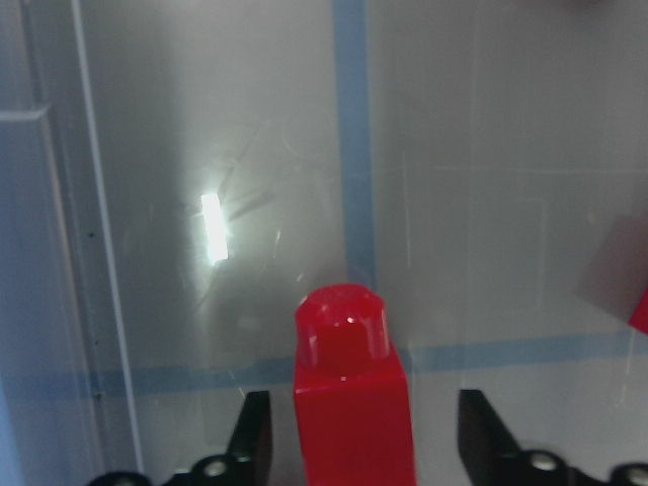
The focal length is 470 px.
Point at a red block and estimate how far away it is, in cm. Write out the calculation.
Location: (351, 402)
Opposite edges: (294, 392), (406, 382)
Size in the image = sqrt((406 - 294)^2 + (392 - 382)^2) = 112 px
Actual size ≈ 3.0 cm
Depth = focal length * actual size / size in the image = 470 * 3.0 / 112 = 12.6 cm
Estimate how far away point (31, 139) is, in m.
0.139
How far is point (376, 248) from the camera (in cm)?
15.6
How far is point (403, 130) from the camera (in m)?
0.148
